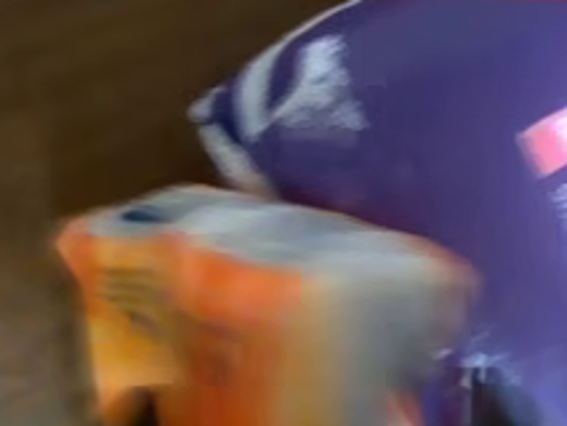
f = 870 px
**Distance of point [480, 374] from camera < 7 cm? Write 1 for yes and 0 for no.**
0

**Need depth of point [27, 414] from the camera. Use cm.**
14 cm

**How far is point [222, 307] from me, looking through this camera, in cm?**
8 cm

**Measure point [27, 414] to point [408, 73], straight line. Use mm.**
84 mm

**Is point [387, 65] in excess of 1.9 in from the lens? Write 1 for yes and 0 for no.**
1

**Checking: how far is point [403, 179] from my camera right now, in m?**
0.10 m

